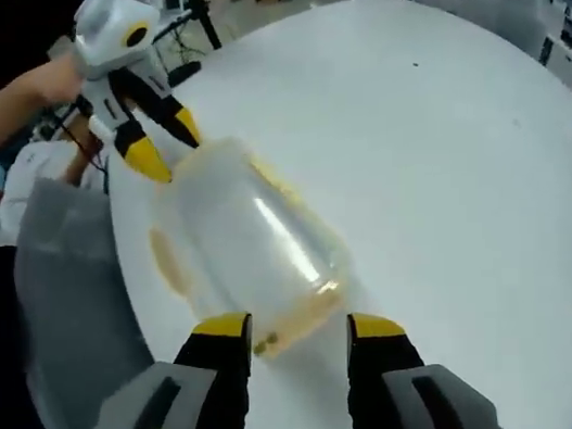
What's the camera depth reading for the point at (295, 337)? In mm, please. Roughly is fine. 191 mm.
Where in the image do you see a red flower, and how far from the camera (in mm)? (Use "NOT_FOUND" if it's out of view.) NOT_FOUND
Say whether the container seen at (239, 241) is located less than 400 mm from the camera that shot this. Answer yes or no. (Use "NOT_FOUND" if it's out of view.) Yes.
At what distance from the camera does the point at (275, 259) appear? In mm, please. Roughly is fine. 228 mm.
